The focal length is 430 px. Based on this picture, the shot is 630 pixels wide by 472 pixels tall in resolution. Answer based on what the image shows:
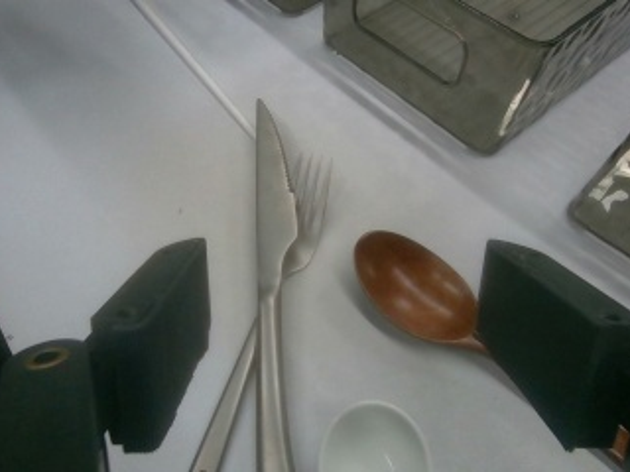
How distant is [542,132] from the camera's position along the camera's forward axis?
0.267 metres

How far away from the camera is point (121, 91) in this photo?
11.29 inches

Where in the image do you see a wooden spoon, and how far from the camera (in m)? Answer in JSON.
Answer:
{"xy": [414, 286], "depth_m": 0.194}

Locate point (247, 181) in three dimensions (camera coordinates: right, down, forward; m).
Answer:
(-0.040, -0.031, 0.248)

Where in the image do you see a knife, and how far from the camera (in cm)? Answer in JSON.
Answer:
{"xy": [270, 244], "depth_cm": 20.9}

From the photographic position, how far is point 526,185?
0.247m

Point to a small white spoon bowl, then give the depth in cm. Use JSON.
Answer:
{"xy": [375, 443], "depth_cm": 16.5}

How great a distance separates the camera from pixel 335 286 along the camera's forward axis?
0.705 ft

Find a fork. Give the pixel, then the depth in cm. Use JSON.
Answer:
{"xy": [308, 209], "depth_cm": 23.6}

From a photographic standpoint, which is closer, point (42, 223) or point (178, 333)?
point (178, 333)

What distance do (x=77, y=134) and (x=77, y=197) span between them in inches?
2.01

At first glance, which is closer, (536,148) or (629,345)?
(629,345)

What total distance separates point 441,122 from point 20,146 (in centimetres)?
26.2

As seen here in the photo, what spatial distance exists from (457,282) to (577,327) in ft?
0.428

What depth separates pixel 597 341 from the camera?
66 mm

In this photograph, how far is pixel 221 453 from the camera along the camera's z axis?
175 mm

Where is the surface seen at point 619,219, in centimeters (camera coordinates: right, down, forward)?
(14.8, -0.8, 21.1)

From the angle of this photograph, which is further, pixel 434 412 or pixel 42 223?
pixel 42 223

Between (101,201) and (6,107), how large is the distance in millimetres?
114

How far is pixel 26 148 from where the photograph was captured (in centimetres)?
26.1

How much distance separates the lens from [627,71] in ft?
0.968
